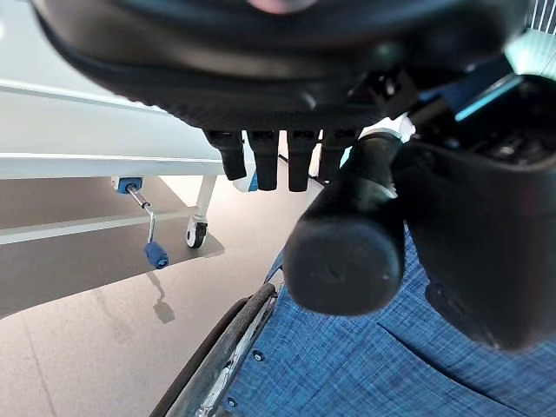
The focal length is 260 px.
Would pixel x=112, y=76 be more than 80 mm from the camera in this shot?
[1] Yes
[2] No
=> [2] No
Tell me the distance between pixel x=334, y=282 and pixel x=305, y=223. (Unit: millimeters) A rough figure will do.
=> 15 mm
what's the real distance pixel x=247, y=113 to pixel x=505, y=45
[1] 113 mm
[2] 25 mm
[3] 53 mm
=> [3] 53 mm
What's the spatial distance between pixel x=436, y=376 and pixel x=112, y=76?
[1] 88 mm
[2] 155 mm
[3] 50 mm
[4] 272 mm
=> [4] 272 mm
